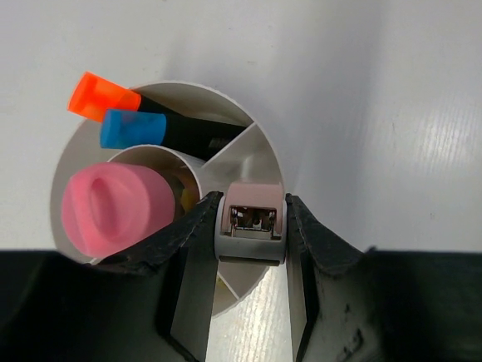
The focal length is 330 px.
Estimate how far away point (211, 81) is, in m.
0.297
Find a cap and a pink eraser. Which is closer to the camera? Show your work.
Cap: pixel (95, 95), depth ≈ 18.2 cm
Pink eraser: pixel (117, 204), depth ≈ 13.5 cm
Compare the depths: 13.5 < 18.2
Closer: pink eraser
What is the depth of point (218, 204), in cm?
13.7
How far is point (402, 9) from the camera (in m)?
0.289
